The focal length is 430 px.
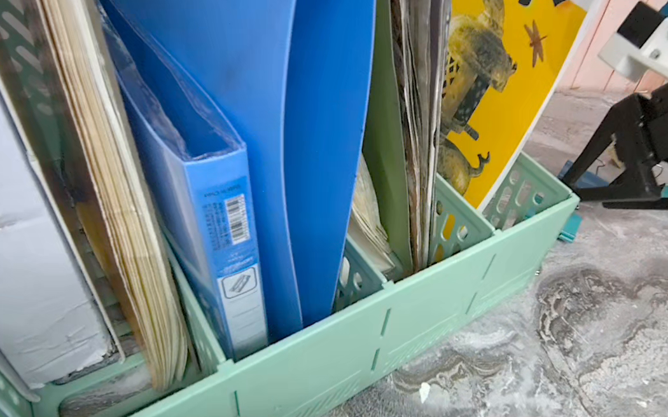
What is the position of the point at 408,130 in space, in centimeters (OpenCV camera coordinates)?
(3.7, -3.5, 20.8)

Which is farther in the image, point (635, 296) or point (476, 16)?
point (635, 296)

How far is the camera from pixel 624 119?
0.890ft

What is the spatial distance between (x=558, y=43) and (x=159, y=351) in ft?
0.886

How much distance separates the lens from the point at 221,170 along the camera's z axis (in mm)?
140

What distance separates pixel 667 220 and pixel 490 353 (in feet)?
0.942

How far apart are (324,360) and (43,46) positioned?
14.9 centimetres

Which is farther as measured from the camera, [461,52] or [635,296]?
[635,296]

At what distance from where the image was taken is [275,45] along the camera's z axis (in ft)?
0.393

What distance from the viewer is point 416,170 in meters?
0.222

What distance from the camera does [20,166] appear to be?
0.566 ft

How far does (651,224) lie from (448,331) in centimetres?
28.0

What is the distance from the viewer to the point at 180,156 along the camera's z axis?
0.448ft

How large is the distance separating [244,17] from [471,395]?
0.235m

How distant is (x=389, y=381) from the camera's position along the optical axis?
26.1 centimetres

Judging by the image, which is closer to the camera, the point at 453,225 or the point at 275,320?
the point at 275,320

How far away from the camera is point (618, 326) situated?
0.993ft

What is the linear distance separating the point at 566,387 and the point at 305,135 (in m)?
0.239

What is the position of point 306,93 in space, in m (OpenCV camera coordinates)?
(-0.008, -0.038, 0.159)

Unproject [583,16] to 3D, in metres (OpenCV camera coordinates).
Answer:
(0.140, -0.100, 0.226)

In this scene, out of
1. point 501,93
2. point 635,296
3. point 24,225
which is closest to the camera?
point 24,225

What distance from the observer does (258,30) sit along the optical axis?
4.91 inches

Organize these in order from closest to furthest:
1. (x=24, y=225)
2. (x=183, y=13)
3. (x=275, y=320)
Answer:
(x=183, y=13)
(x=24, y=225)
(x=275, y=320)
